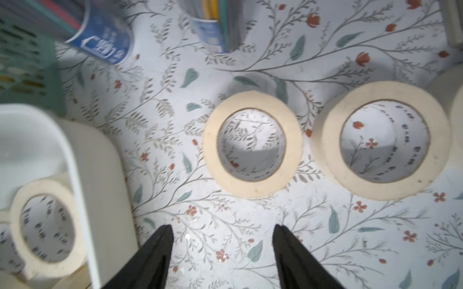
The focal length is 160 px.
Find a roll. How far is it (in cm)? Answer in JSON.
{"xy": [386, 119], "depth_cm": 19.8}
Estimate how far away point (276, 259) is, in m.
0.09
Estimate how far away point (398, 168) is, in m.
0.18
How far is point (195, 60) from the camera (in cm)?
23.6
